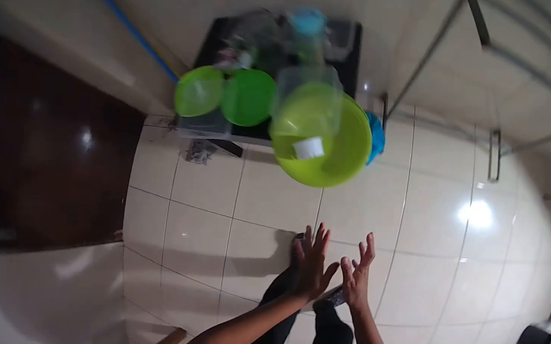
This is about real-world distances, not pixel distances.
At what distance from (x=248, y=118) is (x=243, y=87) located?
95mm

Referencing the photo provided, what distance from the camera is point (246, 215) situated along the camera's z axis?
111.9 cm

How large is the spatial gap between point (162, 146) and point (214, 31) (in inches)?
32.62

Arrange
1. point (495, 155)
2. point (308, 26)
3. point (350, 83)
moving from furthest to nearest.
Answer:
1. point (495, 155)
2. point (350, 83)
3. point (308, 26)

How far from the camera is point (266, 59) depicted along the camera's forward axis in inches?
21.09

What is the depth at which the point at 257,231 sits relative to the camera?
1097 mm

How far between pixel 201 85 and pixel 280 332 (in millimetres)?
698

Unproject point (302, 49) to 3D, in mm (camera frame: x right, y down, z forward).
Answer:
(56, -275, 468)

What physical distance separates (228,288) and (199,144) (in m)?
0.755

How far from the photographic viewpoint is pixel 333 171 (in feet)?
1.776

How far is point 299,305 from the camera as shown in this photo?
407mm

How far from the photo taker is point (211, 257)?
44.30 inches

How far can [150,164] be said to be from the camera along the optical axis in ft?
4.155

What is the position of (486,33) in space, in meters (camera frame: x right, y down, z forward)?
(0.314, -0.219, 0.193)

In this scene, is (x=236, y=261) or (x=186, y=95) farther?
(x=236, y=261)

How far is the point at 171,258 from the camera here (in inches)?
46.29

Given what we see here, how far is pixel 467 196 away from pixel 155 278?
72.66 inches

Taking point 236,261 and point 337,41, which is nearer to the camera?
point 337,41

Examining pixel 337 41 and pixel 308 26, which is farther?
pixel 337 41

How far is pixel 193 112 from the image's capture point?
2.007 ft

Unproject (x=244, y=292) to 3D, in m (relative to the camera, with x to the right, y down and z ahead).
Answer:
(-0.170, 0.619, 1.077)

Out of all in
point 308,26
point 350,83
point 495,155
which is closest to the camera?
point 308,26

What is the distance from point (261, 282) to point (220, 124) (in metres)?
0.830
